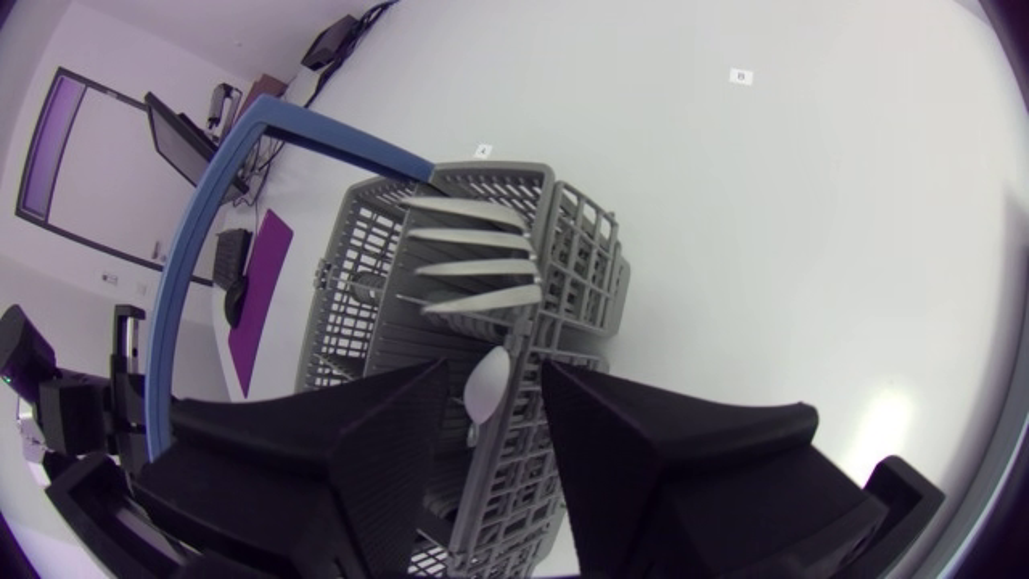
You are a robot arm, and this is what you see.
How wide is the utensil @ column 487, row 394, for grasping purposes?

That'd be about 13 mm.

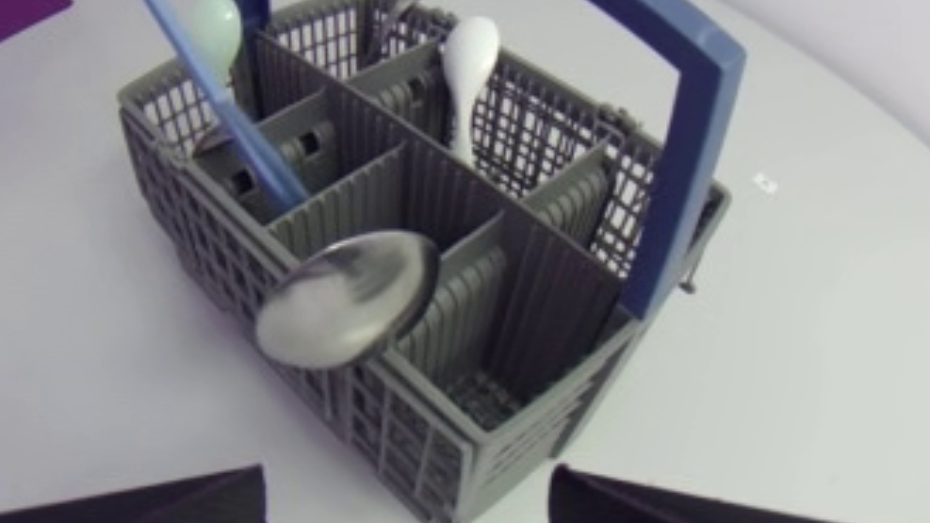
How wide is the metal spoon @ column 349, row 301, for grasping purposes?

That'd be about 26 mm.

